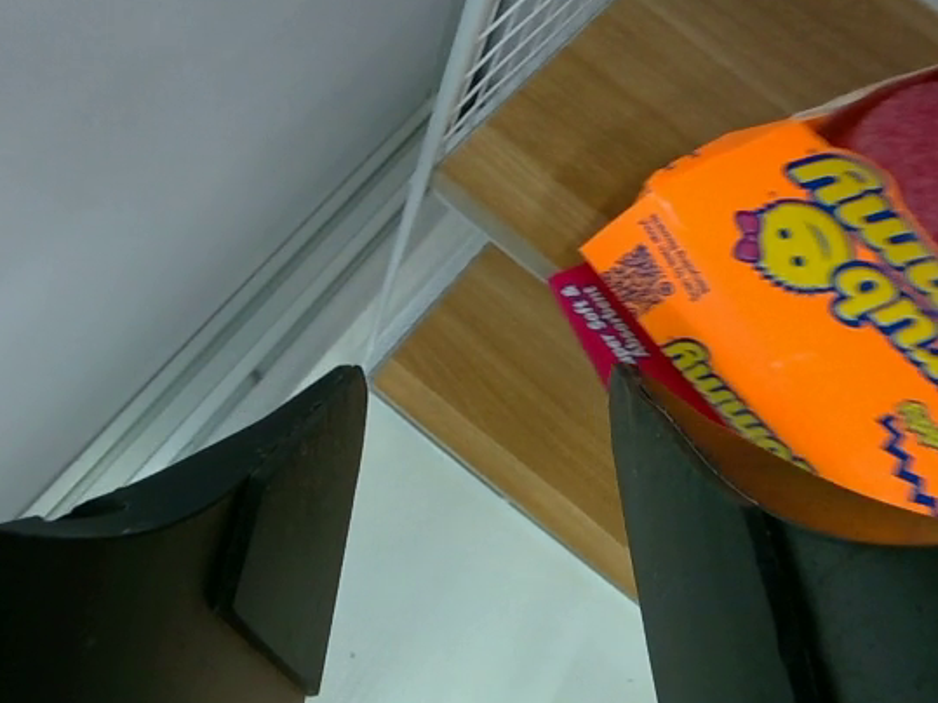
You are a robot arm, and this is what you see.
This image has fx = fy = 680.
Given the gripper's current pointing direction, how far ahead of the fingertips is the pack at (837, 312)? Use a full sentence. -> The gripper's remaining advance to be level with the pack at (837, 312) is 0.006 m.
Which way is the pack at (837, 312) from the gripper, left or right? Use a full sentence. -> The side of the gripper that the pack at (837, 312) is on is the right.
